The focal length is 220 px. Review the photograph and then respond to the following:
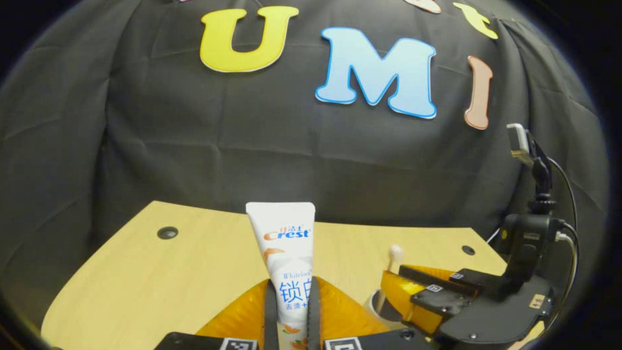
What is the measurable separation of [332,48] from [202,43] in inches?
19.26

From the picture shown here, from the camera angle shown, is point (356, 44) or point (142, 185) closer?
point (356, 44)

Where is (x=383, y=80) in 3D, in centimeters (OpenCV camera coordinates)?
(26.3, -38.6, 67.2)

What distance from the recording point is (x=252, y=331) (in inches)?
2.63

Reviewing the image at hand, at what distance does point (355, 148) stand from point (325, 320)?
2.308 ft

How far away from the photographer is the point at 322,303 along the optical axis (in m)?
0.098

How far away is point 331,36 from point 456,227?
109.9 centimetres

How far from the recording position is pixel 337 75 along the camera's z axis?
0.670 m

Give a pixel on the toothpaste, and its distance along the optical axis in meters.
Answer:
[286, 266], 0.110 meters

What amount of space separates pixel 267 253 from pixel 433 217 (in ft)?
3.105

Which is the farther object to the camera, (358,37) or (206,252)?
(358,37)

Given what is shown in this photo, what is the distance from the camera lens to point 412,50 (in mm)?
627

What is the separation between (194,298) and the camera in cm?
29.5

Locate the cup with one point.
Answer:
(380, 304)

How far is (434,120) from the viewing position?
71.1 centimetres

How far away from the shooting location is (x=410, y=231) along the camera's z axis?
0.684m

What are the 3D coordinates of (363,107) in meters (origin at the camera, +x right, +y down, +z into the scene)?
(0.184, -0.269, 0.702)

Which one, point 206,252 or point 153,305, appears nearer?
point 153,305

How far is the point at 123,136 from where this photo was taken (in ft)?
2.186
